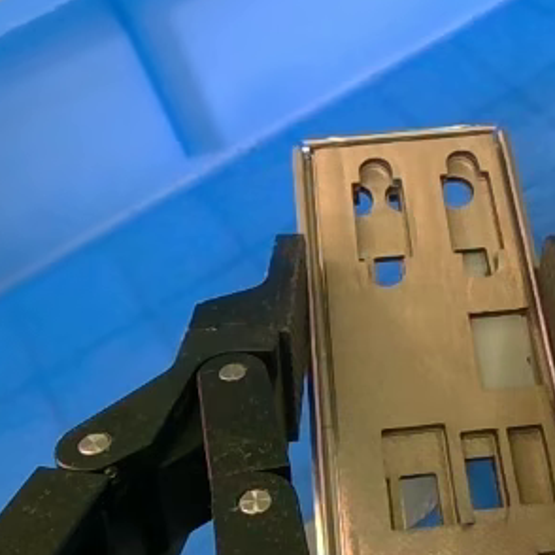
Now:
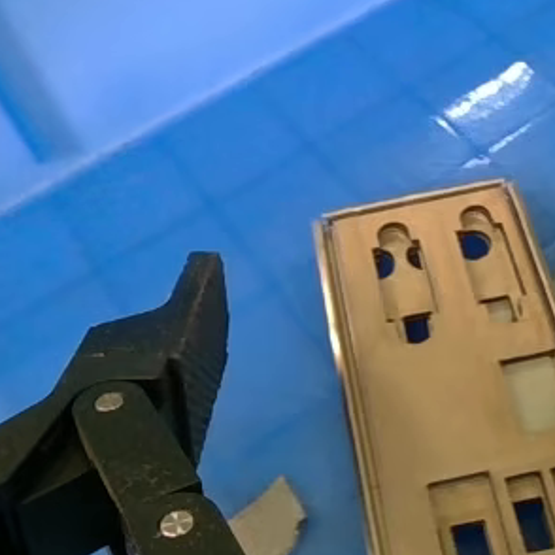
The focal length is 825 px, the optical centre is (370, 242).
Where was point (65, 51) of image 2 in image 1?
[218, 57]
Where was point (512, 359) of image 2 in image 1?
moved
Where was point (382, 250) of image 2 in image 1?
moved
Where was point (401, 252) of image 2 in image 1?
moved
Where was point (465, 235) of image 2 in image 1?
moved
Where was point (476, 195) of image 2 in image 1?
moved
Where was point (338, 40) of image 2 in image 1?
[446, 45]
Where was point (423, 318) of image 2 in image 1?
moved
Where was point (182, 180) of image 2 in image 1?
hidden
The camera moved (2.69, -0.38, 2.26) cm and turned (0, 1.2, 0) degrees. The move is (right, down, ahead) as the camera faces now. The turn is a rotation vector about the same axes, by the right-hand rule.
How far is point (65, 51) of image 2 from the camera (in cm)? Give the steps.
Match in image 1: (218, 57)
Lens distortion: small
Without the rotation = (218, 57) rotated by (0, -1.2, 0) degrees = (200, 56)
Parallax in x = 200 - 65 = 135 px
Pixels from centre = 200 - 370 = -170 px
Depth = (focal length × move right - pixels from centre × move ahead) / parallax = (825 × 2.69 - (-170) × 2.26) / 135 = (2219.25 - (-384.2)) / 135 = 2603.45 / 135 = 19.3 cm
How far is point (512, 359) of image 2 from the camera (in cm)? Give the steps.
Match in image 1: it moved, so can't triangulate
Depth ≈ 15.9 cm
